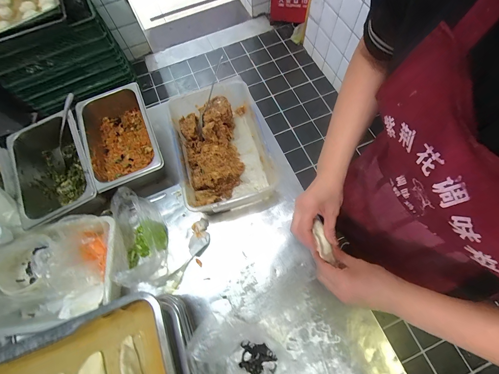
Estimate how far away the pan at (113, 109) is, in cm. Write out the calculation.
Endpoints: (106, 92), (138, 186)
Physical span ≈ 24.4 cm
Apparent span = √((138 - 106)² + (186 - 92)²) = 99 px
Focal length ≈ 230 px
Depth = focal length · physical span / apparent span = 230 · 24.4 / 99 = 56.7 cm
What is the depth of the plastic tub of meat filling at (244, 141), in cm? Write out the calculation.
Endpoints: (198, 89), (238, 207)
Physical span ≈ 30.0 cm
Apparent span = √((238 - 198)² + (207 - 89)²) = 125 px
Depth = focal length · physical span / apparent span = 230 · 30.0 / 125 = 55.2 cm
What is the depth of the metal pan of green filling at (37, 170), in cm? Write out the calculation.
Endpoints: (33, 124), (62, 216)
Physical span ≈ 23.2 cm
Apparent span = √((62 - 33)² + (216 - 124)²) = 96 px
Depth = focal length · physical span / apparent span = 230 · 23.2 / 96 = 55.6 cm
